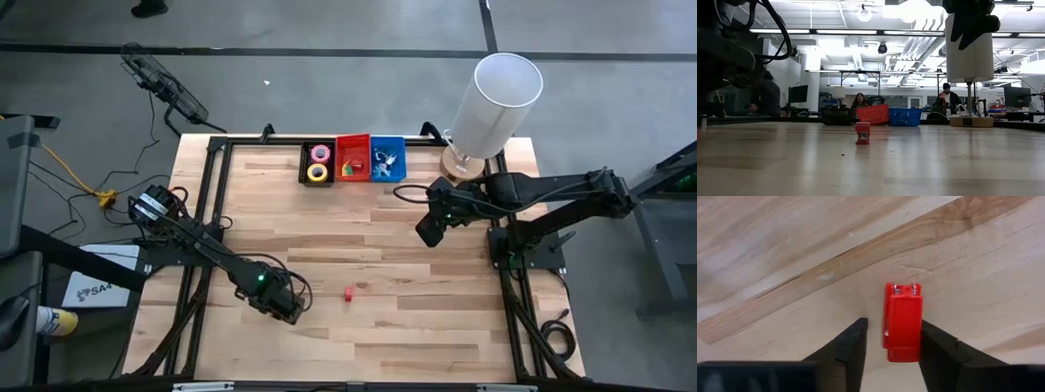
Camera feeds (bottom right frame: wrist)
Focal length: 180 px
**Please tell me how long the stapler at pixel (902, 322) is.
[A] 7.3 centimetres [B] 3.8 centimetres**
[B] 3.8 centimetres

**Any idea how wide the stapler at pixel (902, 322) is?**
1.8 centimetres

